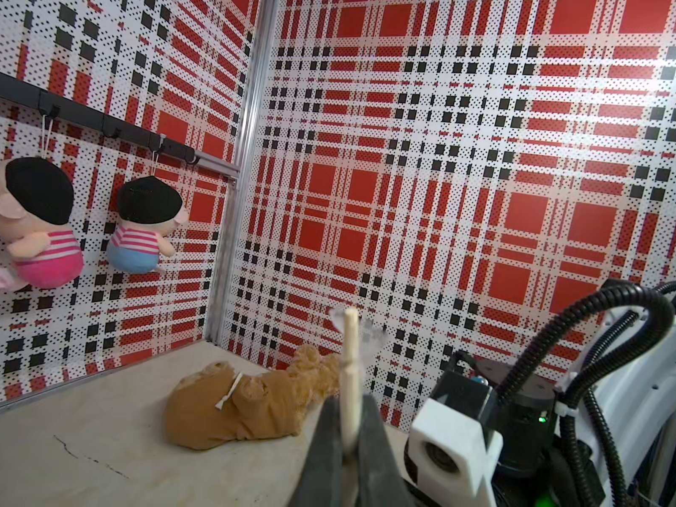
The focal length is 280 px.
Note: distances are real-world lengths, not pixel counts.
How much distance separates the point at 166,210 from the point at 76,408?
340mm

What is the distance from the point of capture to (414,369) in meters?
0.67

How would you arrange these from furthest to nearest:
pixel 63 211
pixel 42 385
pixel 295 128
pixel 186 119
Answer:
1. pixel 295 128
2. pixel 186 119
3. pixel 42 385
4. pixel 63 211

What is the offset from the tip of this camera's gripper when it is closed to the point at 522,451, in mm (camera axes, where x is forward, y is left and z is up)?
(112, -134, -88)

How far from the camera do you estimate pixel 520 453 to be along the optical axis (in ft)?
0.68

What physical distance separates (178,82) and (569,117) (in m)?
0.81

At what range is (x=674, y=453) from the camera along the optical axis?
47.0 centimetres

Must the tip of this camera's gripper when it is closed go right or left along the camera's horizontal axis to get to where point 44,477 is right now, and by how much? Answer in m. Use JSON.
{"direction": "left", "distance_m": 0.373}

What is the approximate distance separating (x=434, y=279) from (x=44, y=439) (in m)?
0.71

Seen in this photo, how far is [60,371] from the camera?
563mm

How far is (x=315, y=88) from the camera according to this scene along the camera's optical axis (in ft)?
2.47

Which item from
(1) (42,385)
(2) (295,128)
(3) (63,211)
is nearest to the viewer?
(3) (63,211)

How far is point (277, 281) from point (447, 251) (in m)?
0.45

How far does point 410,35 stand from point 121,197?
2.296ft

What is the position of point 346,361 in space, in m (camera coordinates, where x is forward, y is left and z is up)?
(0.075, -0.002, -0.026)

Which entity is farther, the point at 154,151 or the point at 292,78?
the point at 292,78

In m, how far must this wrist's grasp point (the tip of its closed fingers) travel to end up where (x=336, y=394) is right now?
0.51

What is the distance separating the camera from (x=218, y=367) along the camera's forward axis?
0.49m

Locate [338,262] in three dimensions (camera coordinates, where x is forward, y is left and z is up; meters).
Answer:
(0.736, -0.003, -0.021)

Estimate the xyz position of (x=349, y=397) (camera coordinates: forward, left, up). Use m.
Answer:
(0.075, -0.003, -0.035)

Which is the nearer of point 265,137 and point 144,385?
point 144,385

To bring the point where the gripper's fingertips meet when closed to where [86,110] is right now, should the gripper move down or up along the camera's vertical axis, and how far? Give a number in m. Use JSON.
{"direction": "up", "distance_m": 0.263}

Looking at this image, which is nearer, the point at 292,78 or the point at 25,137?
the point at 25,137

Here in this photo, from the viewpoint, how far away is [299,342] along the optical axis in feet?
2.56

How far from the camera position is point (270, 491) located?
1.355 feet

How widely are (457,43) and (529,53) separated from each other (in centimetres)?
14.9

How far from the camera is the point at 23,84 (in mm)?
397
